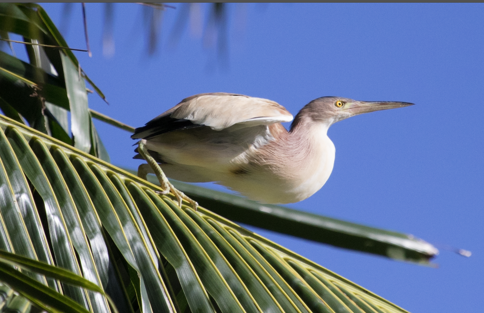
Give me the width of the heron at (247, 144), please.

approx. 4.2 inches

